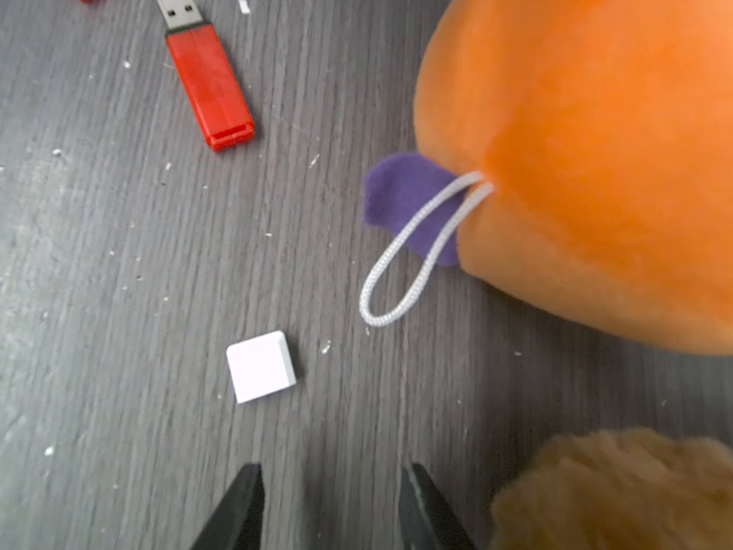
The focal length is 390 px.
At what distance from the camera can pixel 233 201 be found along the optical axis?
0.13 metres

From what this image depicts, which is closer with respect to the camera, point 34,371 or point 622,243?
point 622,243

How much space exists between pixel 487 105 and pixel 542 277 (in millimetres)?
39

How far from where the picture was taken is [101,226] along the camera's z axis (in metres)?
0.12

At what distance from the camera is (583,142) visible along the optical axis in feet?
0.24

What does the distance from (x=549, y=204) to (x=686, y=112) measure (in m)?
0.02

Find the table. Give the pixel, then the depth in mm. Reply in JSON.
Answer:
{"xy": [43, 280], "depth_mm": 112}

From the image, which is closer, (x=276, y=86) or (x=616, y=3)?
(x=616, y=3)

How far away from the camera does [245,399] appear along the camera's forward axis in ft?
0.38

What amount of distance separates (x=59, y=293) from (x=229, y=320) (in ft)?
0.17

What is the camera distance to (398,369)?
0.447 ft

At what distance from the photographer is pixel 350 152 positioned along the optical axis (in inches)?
5.66

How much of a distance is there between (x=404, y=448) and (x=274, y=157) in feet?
0.34

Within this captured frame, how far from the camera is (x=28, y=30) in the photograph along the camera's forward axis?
4.77 inches

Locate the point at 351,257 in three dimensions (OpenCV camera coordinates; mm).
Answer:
(-6, -6, 138)

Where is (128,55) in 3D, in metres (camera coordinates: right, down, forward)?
(-0.083, -0.072, 0.128)

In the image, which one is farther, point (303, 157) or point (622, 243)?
point (303, 157)

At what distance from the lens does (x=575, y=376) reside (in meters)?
0.15
